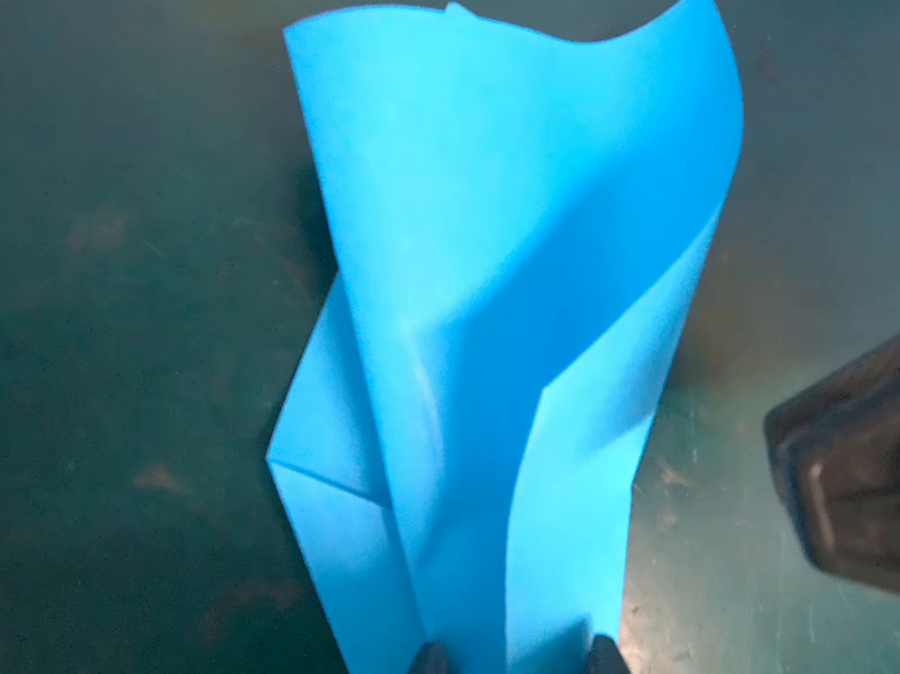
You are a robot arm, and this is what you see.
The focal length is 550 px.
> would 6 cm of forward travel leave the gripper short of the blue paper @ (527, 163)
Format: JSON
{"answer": false}
